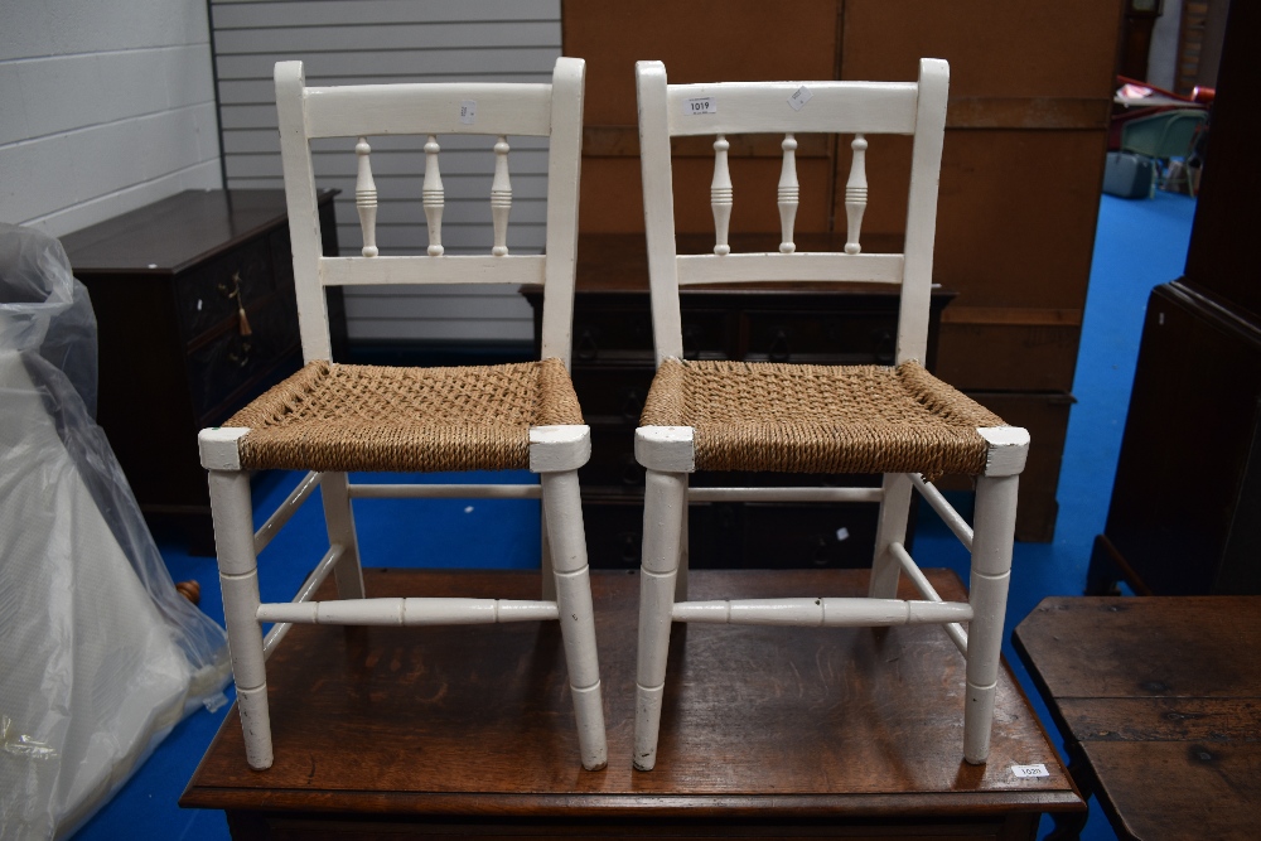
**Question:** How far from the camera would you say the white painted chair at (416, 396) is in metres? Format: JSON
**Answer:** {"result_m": 1.65}

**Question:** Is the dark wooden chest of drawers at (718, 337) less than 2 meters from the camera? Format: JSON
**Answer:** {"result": false}

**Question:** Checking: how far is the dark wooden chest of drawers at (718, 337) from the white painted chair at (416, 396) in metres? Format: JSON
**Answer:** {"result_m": 0.83}

